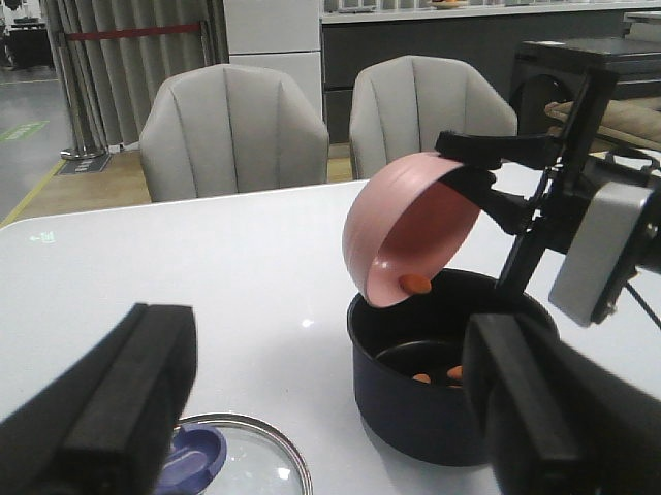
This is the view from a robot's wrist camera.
How far off is the pot @ (413, 423) from whoever took this picture?
[1] 38.4 centimetres
[2] 16.2 centimetres
[3] 24.9 centimetres
-> [1] 38.4 centimetres
The spot at (325, 171) — depth?
[1] 96.0 centimetres
[2] 66.9 centimetres
[3] 137.6 centimetres
[4] 46.7 centimetres
-> [3] 137.6 centimetres
Is the spot at (264, 477) set back farther from the camera than the spot at (170, 217)?
[1] No
[2] Yes
-> [1] No
